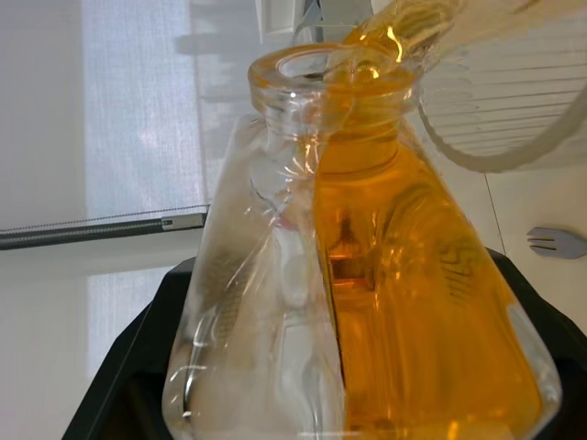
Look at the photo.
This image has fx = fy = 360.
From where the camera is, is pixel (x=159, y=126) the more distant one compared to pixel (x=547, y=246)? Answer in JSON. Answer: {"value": true}
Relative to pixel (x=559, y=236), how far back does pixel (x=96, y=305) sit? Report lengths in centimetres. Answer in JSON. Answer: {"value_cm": 51.5}
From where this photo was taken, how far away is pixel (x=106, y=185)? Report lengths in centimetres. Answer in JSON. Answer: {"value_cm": 72.6}
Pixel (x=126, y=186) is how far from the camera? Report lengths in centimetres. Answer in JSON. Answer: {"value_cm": 73.1}
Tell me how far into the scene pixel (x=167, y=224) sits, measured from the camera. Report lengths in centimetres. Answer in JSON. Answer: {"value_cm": 74.0}
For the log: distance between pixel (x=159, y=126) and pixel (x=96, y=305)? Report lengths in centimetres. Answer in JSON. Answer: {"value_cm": 37.3}
